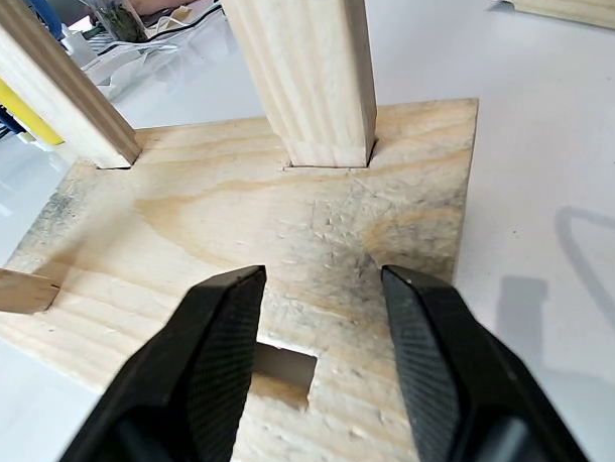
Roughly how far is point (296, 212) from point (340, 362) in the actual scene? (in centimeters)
roughly 6.5 centimeters

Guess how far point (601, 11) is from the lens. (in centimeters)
roughly 20.4 centimeters

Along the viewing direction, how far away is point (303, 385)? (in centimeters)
roughly 9.8 centimeters

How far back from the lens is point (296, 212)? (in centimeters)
roughly 13.3 centimeters

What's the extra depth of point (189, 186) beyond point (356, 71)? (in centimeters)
roughly 6.1 centimeters

